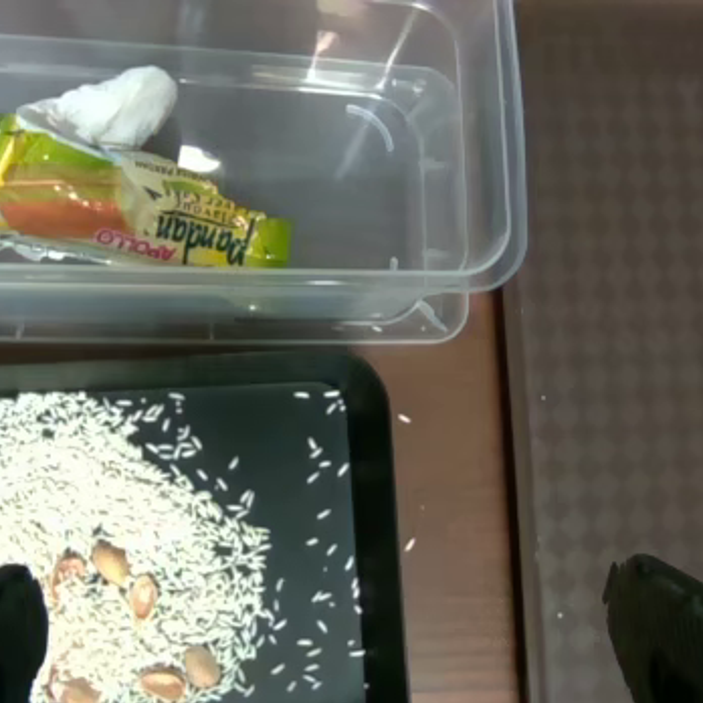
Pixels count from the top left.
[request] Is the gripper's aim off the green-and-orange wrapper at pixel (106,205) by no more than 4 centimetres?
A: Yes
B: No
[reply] B: No
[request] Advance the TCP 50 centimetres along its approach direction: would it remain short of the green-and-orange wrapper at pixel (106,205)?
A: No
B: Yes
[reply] A: No
